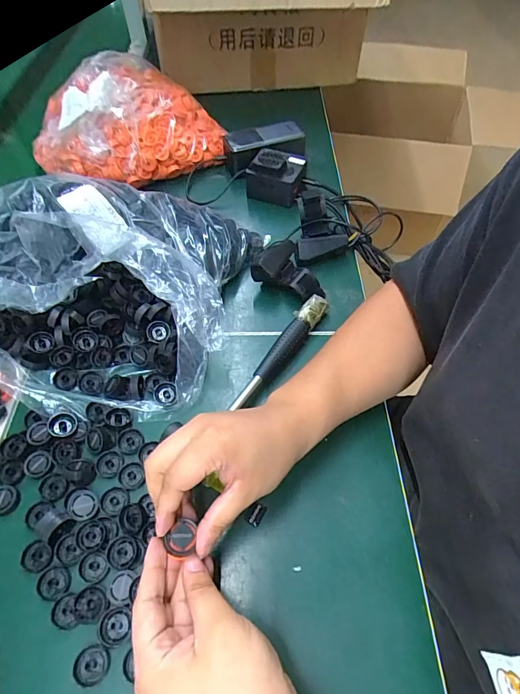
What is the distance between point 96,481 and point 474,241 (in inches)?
15.12

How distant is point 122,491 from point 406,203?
3.924 ft

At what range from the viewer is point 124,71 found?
649 millimetres

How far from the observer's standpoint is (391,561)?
13.40 inches

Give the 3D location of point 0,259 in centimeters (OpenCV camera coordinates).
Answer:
(-27.1, -9.1, 41.1)

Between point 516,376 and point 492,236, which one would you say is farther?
point 492,236

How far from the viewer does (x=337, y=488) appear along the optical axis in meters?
0.376

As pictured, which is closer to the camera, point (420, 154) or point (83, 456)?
point (83, 456)

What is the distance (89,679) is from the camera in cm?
29.3

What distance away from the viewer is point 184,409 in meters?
0.418

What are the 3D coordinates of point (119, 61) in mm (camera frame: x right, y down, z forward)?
(-240, -490, 673)

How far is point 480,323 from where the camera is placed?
27.6 cm

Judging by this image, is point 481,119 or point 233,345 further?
point 481,119

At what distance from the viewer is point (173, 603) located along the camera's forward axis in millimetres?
281

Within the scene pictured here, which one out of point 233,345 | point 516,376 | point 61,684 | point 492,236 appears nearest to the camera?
point 516,376

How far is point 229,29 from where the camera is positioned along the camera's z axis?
0.750m

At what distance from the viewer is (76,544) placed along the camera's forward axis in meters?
0.341

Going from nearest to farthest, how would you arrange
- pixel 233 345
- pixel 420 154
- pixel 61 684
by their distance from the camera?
pixel 61 684 → pixel 233 345 → pixel 420 154

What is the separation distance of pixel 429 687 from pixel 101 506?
0.978 ft

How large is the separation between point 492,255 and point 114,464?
0.368m

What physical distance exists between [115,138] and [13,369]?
0.398 m

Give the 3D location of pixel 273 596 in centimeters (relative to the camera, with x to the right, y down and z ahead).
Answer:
(1.2, 20.8, 32.7)

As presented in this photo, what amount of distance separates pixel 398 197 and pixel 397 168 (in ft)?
0.265
